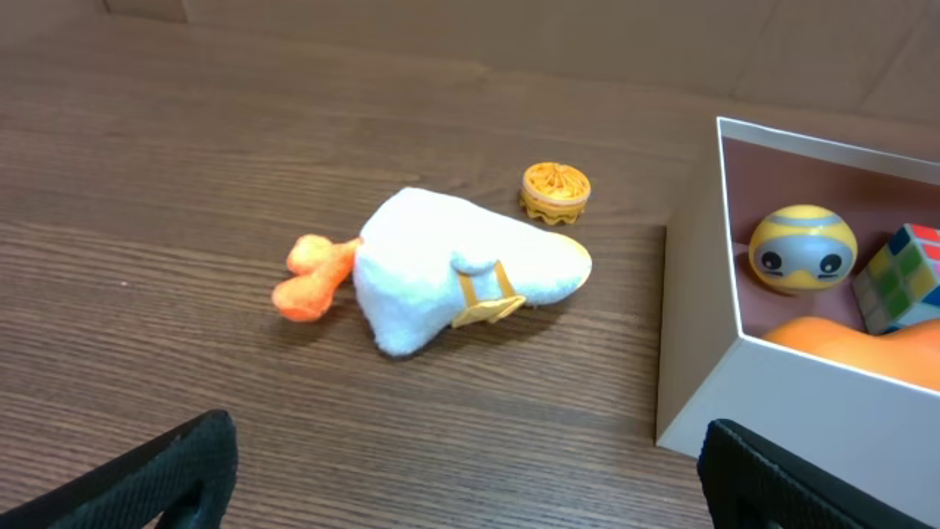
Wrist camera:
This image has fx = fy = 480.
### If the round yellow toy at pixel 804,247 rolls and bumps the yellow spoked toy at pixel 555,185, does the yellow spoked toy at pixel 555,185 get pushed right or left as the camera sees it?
left

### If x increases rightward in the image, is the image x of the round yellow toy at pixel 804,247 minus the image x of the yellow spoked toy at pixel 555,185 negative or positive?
positive

